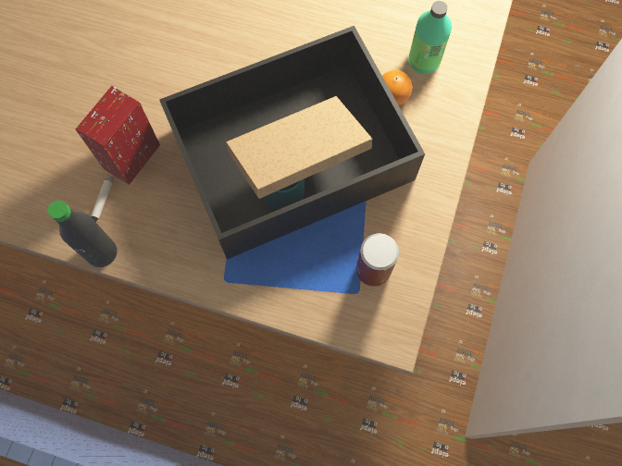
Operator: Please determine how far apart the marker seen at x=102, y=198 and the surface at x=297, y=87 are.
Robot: Approximately 0.45 m.
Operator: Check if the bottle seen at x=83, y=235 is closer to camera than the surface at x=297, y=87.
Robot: Yes.
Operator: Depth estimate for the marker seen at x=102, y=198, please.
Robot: Approximately 1.28 m.
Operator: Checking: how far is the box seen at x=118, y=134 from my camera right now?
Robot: Approximately 1.17 m.
